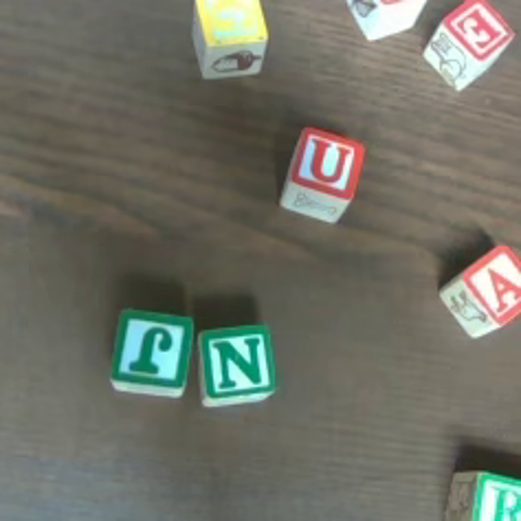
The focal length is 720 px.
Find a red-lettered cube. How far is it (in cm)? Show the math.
Pixel: (493, 291)
Edge pixels: (470, 266), (511, 320)
Size in the image = √((511 − 470)² + (320 − 266)²) = 68 px
Physical size ≈ 3.1 cm
Distance from the camera = focal length × physical size / size in the image = 720 × 3.1 / 68 = 32.8 cm
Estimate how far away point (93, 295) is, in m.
0.323
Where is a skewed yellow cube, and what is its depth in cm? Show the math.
Pixel: (229, 23)
Edge pixels: (193, 35), (266, 30)
Size in the image = √((266 − 193)² + (35 − 30)²) = 73 px
Physical size ≈ 3.5 cm
Distance from the camera = focal length × physical size / size in the image = 720 × 3.5 / 73 = 34.5 cm
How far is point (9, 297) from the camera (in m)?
0.315
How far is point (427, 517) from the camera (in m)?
0.328
